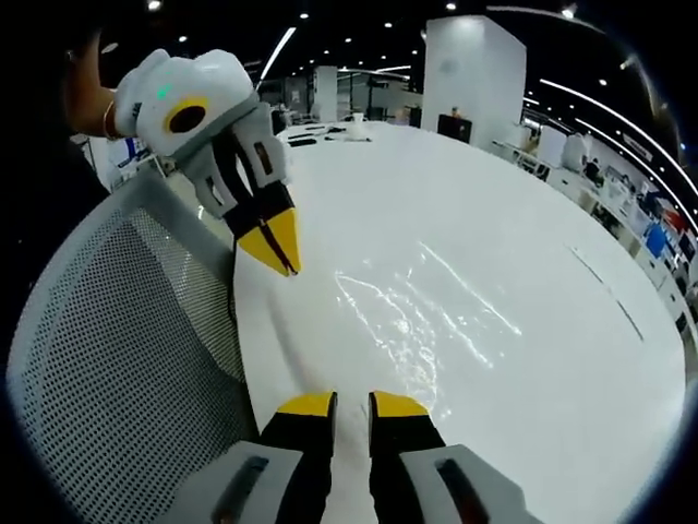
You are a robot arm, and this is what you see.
### What is the distance between the camera and the bag seen at [420, 326]?
20.1 cm

### Assess if the spot at pixel [501, 311] is at a larger distance from the camera than the table seen at [525, 219]. True or false?
false

### Distance from the table seen at [525, 219] to the bag seen at [420, 326]?
40.0 cm

